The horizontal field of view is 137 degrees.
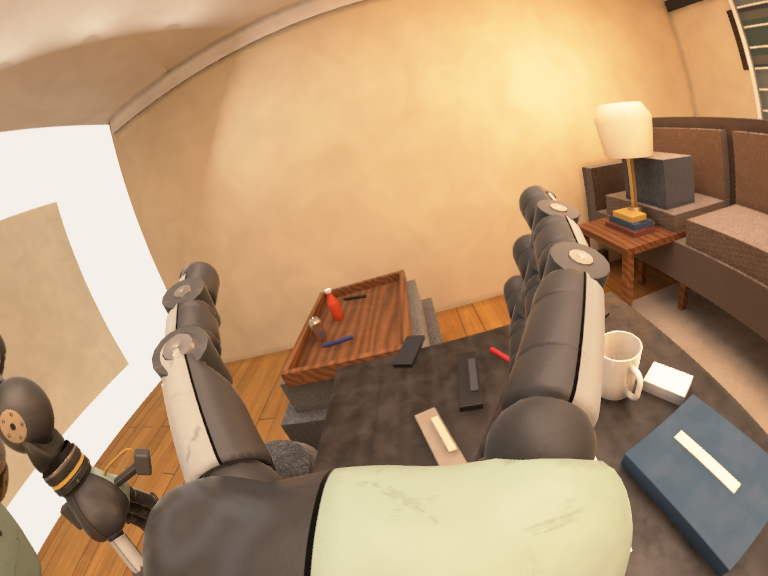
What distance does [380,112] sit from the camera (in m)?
1.937

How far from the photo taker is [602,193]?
1.952 m

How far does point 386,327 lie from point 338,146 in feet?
4.313

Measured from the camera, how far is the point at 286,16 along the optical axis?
1615 mm

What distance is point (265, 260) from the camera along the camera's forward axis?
236.3 cm

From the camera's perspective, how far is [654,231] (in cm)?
131.8

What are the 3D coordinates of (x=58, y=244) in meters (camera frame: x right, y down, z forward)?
(-4.330, -0.579, 2.666)

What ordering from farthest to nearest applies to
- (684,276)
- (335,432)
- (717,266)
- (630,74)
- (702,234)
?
(630,74), (684,276), (702,234), (717,266), (335,432)

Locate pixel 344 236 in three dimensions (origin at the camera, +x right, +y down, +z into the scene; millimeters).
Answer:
(-285, -371, 2281)

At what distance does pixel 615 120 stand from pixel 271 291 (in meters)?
2.596

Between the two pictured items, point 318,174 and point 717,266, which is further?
point 318,174

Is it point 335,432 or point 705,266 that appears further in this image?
point 705,266

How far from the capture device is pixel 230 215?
7.302ft

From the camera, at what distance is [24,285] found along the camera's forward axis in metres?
2.065

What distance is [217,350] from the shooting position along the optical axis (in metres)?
0.098

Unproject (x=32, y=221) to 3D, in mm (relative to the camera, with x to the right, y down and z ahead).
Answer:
(-4462, -844, 2231)

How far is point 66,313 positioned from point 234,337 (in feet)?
8.999

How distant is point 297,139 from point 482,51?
4.743 feet

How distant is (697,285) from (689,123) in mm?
1180

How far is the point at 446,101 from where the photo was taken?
1.892 m

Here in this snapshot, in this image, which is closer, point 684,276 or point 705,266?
point 705,266

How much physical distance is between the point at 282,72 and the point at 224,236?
1.317 m

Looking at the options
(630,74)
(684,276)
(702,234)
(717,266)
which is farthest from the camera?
(630,74)
